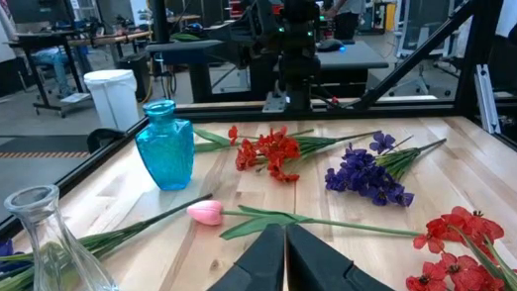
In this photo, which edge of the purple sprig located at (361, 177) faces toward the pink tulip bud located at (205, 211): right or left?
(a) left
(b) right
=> a
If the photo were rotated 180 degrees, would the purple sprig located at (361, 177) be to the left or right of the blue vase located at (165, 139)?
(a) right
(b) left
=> b
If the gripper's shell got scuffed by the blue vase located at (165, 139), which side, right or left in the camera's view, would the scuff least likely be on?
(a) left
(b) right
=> b
